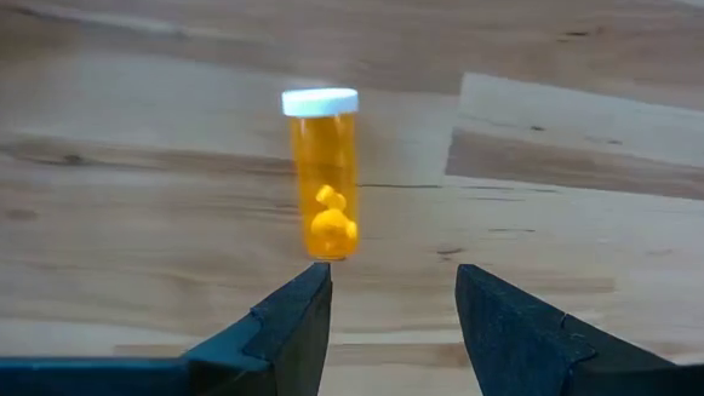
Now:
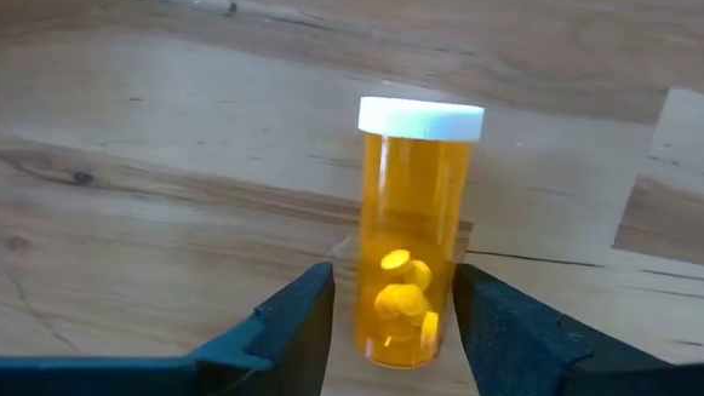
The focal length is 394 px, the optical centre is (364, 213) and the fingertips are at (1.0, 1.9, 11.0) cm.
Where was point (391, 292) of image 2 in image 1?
[322, 216]
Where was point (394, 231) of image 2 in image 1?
[318, 178]
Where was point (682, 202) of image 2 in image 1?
[482, 142]
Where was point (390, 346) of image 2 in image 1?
[328, 248]
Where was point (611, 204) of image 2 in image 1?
[439, 146]
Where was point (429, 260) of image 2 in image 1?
[343, 193]
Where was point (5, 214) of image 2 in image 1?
[9, 193]
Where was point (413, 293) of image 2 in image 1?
[337, 214]
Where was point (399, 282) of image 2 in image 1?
[325, 209]
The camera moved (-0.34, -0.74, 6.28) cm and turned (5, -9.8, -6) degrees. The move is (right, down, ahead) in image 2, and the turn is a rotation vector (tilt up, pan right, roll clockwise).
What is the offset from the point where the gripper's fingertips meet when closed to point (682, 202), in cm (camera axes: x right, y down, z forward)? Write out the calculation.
Match in image 1: (482, 142)
Lens distortion: small
Without the rotation = (482, 142) rotated by (-5, 9.8, 6) degrees = (564, 190)
Shift in x = 564 - 682 = -118 px
Pixels from centre = 564 - 364 = 200 px
Depth = (focal length * move right - pixels from centre * move ahead) / shift = (394 * (-0.34) - 200 * 6.28) / (-118) = (-133.96 - 1256) / (-118) = -1389.96 / (-118) = 11.8 cm
Right of the camera: about 9.7 cm
Down from the camera: about -0.3 cm
Offset = (right, down, depth) - fingertips = (9.7, -0.3, 11.8) - (1.0, 1.9, 11.0) = (8.7, -2.2, 0.8) cm
Between the fingers? no
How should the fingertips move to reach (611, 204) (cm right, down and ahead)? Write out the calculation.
Match in image 1: (439, 146)
Lens distortion: small
Without the rotation = (439, 146) rotated by (-5, 9.8, 6) degrees = (516, 191)
Shift in x = 516 - 611 = -95 px
Pixels from centre = 516 - 364 = 152 px
Depth = (focal length * move right - pixels from centre * move ahead) / shift = (394 * (-0.34) - 152 * 6.28) / (-95) = (-133.96 - 954.56) / (-95) = -1088.52 / (-95) = 11.5 cm
Right of the camera = (x - centre x) * depth / focal length = (611 - 364) * 11.5 / 394 = 7.2 cm
Down from the camera = (y - centre y) * depth / focal length = (204 - 213) * 11.5 / 394 = -0.3 cm
Offset = (right, down, depth) - fingertips = (7.2, -0.3, 11.5) - (1.0, 1.9, 11.0) = (6.2, -2.2, 0.5) cm
Between the fingers? no
